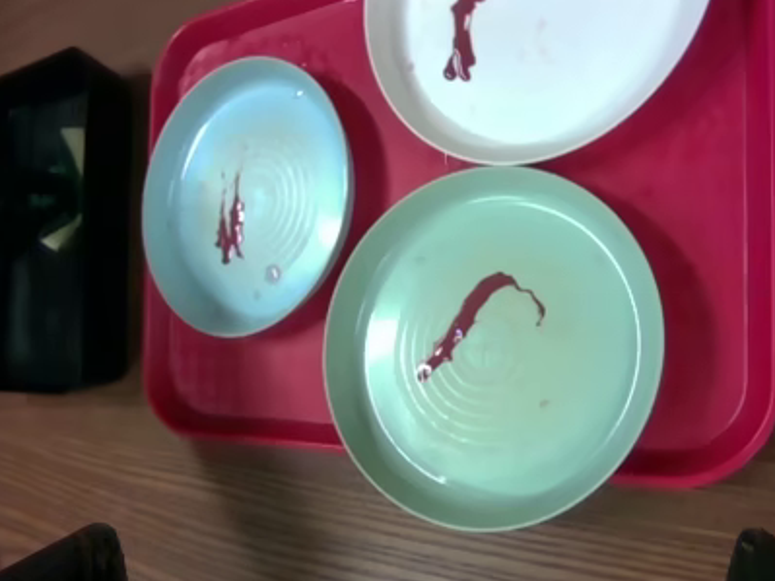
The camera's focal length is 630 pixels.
Based on this photo, what's the distance between the pale green plate at x=494, y=344 and the red tray at x=723, y=395? Answer: approximately 11.2 cm
is the pale green plate thinner than 40 cm across
True or false? Answer: true
Give me the depth of the red tray. Answer: approximately 29.0 cm
What is the distance between the camera and the pale green plate? Answer: approximately 33.3 cm
